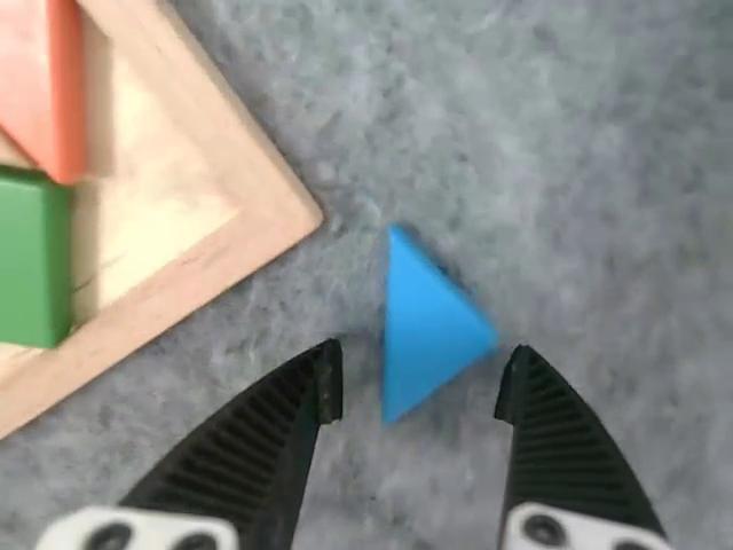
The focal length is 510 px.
### Which is closest to the camera between the spot at pixel (36, 123) and the light blue triangle at (427, 324)? Answer in JSON.
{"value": "spot at pixel (36, 123)"}

### How far into the scene is the spot at pixel (672, 466), counting from the camera, in cm? Answer in JSON.
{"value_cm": 14.6}

### Where along the depth axis is the spot at pixel (86, 297), counting from the camera, in cm? Answer in JSON.
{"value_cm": 11.3}

### Could you estimate how far the spot at pixel (414, 330) is from the camera, in cm? Answer in JSON.
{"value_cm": 11.4}

### I'm wondering how far the spot at pixel (86, 297) is from the spot at pixel (414, 330). Use cm. Answer in JSON.
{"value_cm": 7.2}

### distance from camera to the spot at pixel (485, 233), in cm? Answer in JSON.
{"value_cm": 11.4}

